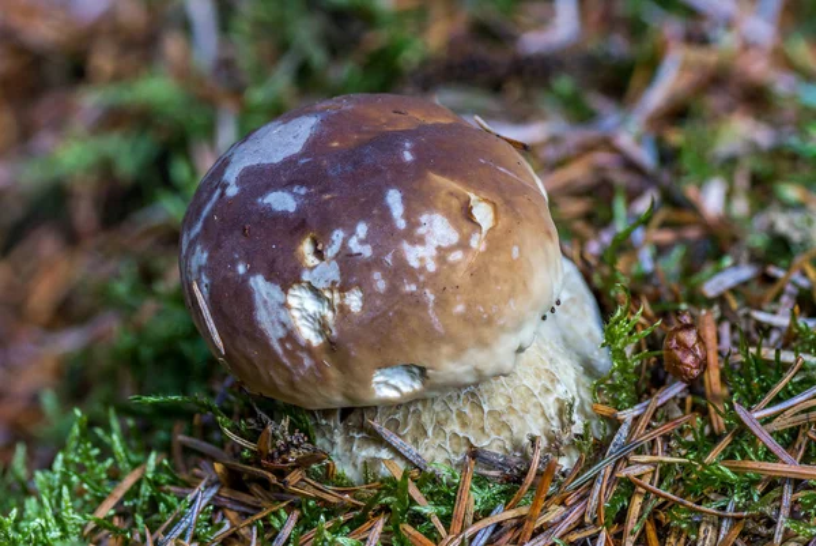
Between the fallen pine needle at <684, 501> and the mushroom at <392, 282>, what's the distance? Reply in plain English.

Looks like 5.9cm.

What depth does the camera see the fallen pine needle at <684, 501> at? Reply in plain English.

15.1cm from the camera.

I'm checking: the mushroom at <392, 282> further than 7cm from the camera? (Y/N)

Y

How far into the scene is the spot at <765, 410>, counting from the camera? Reply in plain English.

About 15.7cm from the camera.

What's the depth to the spot at <317, 357>? Reply in plain English.

Somewhere near 14.2cm.

From the spot at <797, 271>, how far is the white mushroom stem at <493, 402>? Reply in plain English.

I'd say 7.2cm.

Which is further into the scene, the spot at <797, 271> or the spot at <335, 425>? Reply in plain English.

The spot at <797, 271> is the more distant one.

Camera-to-white mushroom stem range? Reply in plain English.

Approximately 15.7cm.

